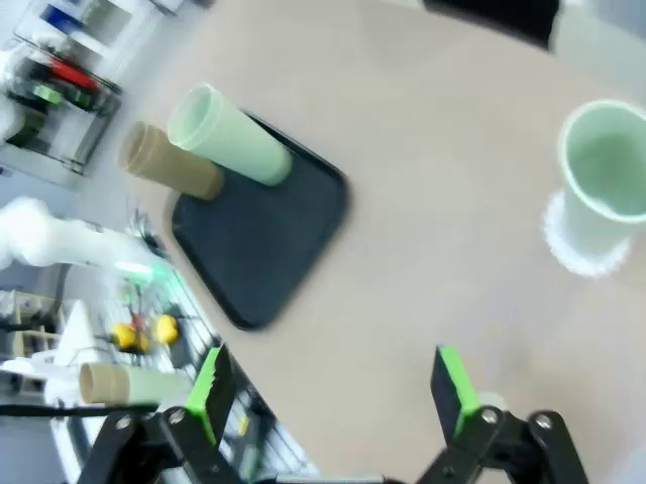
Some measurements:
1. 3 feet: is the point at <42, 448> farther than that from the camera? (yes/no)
Yes.
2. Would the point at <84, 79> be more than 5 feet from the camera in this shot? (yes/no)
Yes.
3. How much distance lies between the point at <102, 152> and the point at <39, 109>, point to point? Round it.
3 feet.
